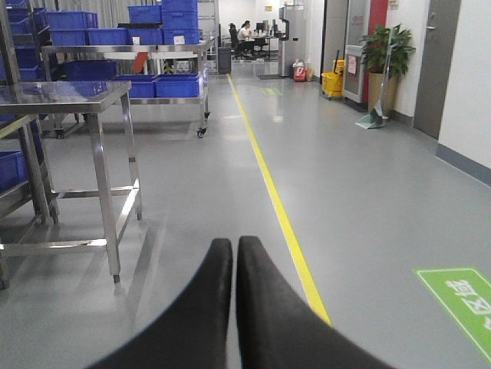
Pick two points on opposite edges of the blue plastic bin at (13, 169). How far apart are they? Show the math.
Actual size ≈ 18.2 cm
Endpoints: (13, 151), (13, 186)
Apparent size = 186 − 151 = 35 px
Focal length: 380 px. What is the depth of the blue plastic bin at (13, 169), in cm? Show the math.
Distance from the camera = focal length × actual size ÷ apparent size = 380 × 18.2 ÷ 35 = 197.6 cm
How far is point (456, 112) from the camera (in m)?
2.845
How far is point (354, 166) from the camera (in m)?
2.927
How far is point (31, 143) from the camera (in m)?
1.903
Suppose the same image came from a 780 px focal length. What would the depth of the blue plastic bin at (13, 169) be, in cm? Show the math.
Distance from the camera = focal length × actual size ÷ apparent size = 780 × 18.2 ÷ 35 = 405.6 cm
